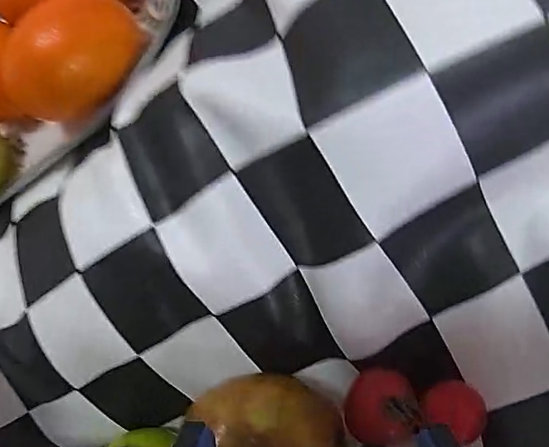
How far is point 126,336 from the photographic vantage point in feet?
0.625

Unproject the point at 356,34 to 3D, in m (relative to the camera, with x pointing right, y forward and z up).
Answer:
(0.022, 0.137, 0.054)

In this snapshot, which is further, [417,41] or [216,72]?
[216,72]

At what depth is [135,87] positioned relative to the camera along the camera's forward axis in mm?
196

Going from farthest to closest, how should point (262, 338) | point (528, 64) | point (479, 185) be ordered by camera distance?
point (262, 338) > point (479, 185) > point (528, 64)

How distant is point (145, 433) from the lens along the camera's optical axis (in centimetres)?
21.2

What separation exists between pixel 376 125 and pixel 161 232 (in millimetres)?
82

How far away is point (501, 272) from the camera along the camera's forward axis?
0.518 feet

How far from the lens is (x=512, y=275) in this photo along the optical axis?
6.14 inches

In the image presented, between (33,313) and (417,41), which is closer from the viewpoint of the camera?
(417,41)

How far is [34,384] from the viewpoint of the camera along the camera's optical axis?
20.3 cm

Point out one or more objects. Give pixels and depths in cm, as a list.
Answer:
- green fruit (143,446): 20.4 cm
- black-and-white cloth (483,113): 13.6 cm

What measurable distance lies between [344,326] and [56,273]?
11.4 centimetres

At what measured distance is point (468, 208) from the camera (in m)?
0.157

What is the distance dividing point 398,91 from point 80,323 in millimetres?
143

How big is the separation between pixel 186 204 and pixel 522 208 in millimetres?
112

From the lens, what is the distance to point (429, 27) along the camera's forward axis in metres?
0.130

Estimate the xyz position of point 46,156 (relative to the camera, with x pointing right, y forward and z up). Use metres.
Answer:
(-0.104, 0.218, 0.033)
